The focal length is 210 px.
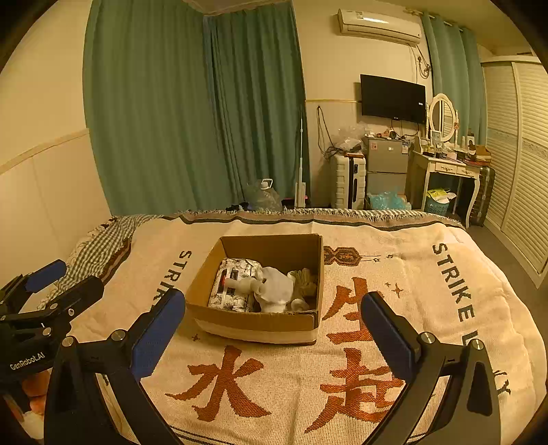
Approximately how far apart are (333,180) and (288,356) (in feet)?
5.814

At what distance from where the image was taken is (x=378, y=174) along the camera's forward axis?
5.385 feet

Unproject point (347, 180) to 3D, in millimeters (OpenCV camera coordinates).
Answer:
(638, -429, 1709)

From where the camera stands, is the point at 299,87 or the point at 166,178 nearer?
the point at 166,178

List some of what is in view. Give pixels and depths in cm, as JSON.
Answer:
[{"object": "blanket", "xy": [428, 301], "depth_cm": 33.7}, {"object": "patterned pack", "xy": [222, 300], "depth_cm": 36.8}]

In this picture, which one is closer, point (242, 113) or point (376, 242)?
point (376, 242)

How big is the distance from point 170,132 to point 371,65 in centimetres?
194.4

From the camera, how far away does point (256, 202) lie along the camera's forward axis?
1852mm

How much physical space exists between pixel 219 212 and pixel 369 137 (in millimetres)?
1489

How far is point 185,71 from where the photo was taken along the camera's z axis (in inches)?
51.03

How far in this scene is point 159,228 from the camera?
657 mm

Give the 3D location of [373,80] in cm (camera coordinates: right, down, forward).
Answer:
(96.2, -143.1, 147.0)

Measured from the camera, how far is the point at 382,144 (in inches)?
60.09

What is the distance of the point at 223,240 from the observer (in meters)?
0.453

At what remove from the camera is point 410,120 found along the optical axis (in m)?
1.587

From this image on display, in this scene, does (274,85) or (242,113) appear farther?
(242,113)

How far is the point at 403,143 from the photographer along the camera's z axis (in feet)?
4.853

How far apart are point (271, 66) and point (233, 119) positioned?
28.28 inches
